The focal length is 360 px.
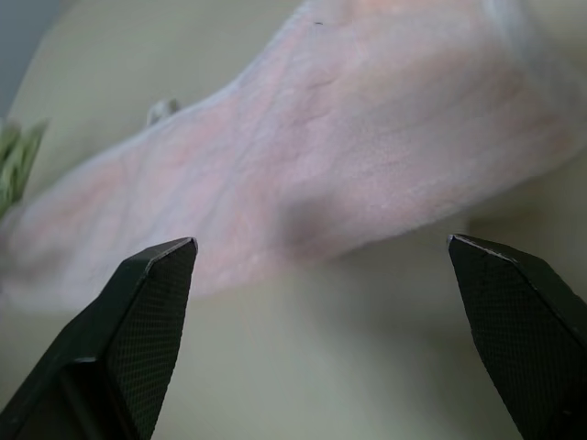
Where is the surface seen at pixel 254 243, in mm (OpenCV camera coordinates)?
(-16, 11, 165)

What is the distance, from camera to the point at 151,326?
0.229 ft

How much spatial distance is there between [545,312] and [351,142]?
9.5cm

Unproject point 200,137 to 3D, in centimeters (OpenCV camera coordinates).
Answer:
(-5.5, -5.2, 22.6)

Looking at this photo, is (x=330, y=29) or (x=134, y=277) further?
(x=330, y=29)

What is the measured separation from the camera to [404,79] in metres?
0.138

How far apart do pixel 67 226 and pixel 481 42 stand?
13.37 inches

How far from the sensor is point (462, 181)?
109 mm

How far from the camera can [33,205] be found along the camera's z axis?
1.289 feet

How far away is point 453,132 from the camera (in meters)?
0.117

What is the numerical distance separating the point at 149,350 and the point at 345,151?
0.342 feet

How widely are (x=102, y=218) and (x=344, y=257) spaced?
0.228 metres

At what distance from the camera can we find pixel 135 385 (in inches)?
2.48

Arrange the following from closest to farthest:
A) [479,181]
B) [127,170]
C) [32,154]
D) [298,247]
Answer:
1. [479,181]
2. [298,247]
3. [127,170]
4. [32,154]

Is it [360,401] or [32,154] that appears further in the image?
[32,154]

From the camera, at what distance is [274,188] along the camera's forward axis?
16.6 centimetres

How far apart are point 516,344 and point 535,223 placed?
0.041 m

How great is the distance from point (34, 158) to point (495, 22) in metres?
0.527

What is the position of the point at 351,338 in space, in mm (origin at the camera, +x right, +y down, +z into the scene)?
(21, 41, 124)

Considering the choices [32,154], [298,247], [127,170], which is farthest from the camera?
[32,154]

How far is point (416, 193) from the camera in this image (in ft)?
0.385

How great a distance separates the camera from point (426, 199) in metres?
0.114

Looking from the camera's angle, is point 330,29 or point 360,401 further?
point 330,29
